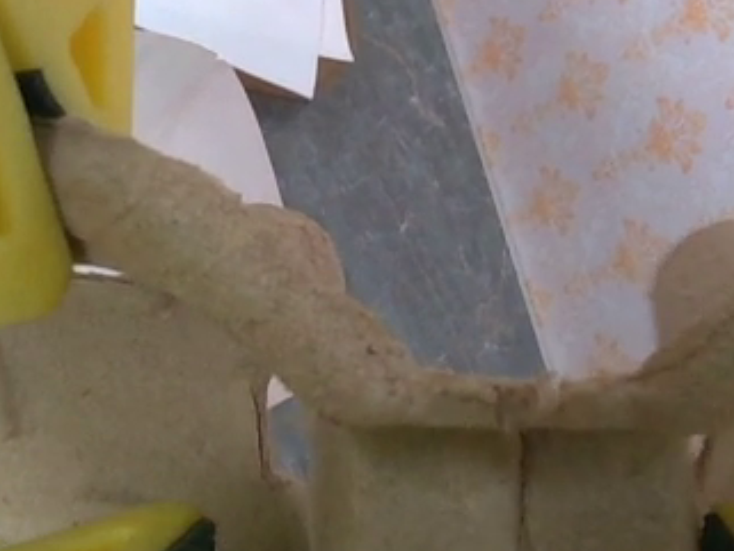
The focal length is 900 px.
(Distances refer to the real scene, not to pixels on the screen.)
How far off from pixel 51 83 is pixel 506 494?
0.05m

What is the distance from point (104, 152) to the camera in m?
0.07

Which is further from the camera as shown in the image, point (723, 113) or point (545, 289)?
point (545, 289)

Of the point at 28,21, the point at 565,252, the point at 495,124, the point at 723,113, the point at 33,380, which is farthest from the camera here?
the point at 495,124

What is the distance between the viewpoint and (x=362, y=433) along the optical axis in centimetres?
7.0

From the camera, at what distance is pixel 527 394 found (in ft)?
0.22

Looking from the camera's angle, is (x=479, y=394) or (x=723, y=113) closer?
(x=479, y=394)

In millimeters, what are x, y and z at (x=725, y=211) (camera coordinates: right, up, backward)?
(247, 44, -592)

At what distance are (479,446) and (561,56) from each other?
0.67m

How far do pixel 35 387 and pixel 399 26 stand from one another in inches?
26.53

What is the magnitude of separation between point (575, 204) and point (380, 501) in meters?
0.65

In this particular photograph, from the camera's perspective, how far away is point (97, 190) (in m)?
0.07

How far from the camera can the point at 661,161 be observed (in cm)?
62.9

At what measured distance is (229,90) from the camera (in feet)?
0.94

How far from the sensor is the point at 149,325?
9.5cm

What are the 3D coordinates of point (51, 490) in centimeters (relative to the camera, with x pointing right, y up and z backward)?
(-3.4, -2.3, -10.3)

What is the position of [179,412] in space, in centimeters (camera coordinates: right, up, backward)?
(-1.9, -1.4, -9.8)

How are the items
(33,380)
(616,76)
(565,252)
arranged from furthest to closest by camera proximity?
(565,252)
(616,76)
(33,380)

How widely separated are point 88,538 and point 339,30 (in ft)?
1.83

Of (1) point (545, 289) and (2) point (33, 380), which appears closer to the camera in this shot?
(2) point (33, 380)

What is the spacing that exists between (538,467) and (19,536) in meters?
0.06

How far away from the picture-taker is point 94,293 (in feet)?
0.31

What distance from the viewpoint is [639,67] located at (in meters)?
0.64
